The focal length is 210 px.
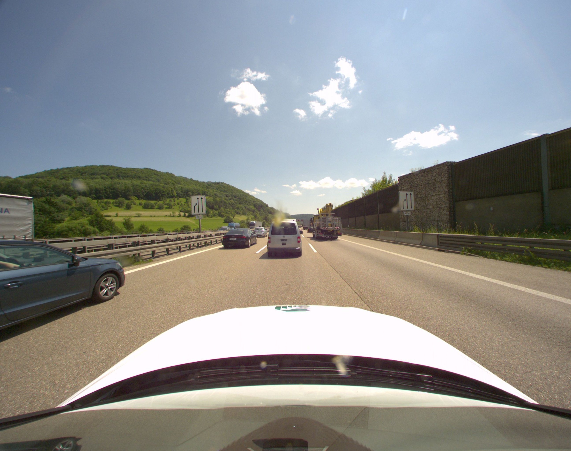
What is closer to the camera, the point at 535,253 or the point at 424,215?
the point at 535,253

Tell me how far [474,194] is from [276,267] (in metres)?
15.0

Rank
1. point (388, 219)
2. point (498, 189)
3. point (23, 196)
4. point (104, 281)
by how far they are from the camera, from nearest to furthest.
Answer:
point (104, 281)
point (498, 189)
point (23, 196)
point (388, 219)

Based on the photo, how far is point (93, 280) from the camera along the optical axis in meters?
4.21

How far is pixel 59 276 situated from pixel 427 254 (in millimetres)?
12675

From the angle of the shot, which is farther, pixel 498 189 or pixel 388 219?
pixel 388 219

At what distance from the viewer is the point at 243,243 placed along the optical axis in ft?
47.7

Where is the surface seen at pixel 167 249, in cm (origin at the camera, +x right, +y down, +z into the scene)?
(-714, 146, 1252)

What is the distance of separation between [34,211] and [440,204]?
99.1 feet

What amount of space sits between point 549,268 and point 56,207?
28.7 m

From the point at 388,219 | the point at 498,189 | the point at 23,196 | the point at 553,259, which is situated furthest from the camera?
the point at 388,219

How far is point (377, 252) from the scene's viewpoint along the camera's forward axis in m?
11.3

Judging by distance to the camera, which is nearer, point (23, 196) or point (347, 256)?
point (347, 256)

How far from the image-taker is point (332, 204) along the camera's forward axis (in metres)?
21.7

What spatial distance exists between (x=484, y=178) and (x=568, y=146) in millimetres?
3803

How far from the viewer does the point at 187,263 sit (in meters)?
8.96

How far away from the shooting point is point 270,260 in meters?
9.56

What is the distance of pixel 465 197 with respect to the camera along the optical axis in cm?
1507

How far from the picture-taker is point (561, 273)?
20.3ft

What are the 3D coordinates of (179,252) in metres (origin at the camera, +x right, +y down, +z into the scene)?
(-6.87, 1.77, 13.34)

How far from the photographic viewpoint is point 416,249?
41.6ft

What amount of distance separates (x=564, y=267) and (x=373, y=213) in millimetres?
21451

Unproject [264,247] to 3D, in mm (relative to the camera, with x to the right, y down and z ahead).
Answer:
(-1827, 1663, 15302)
